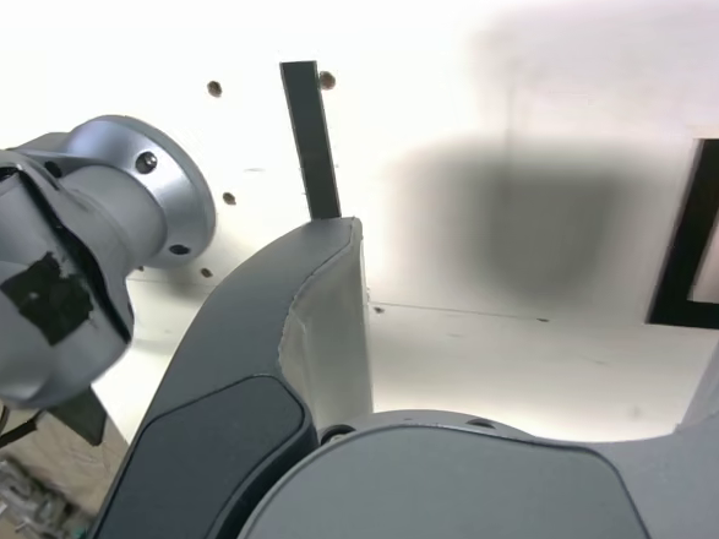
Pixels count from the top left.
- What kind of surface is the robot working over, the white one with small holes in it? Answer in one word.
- Table
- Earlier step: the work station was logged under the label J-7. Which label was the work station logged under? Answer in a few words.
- Label J-7
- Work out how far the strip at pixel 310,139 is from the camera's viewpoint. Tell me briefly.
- The depth is 0.257 m.
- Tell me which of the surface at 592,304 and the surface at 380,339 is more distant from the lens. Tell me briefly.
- Looks like the surface at 380,339.
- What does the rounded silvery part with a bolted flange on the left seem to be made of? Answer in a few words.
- Metal, perhaps aluminium
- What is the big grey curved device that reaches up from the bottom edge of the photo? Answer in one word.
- Gripper
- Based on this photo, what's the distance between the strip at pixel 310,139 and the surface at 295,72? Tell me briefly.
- Estimated: 0.034 m.
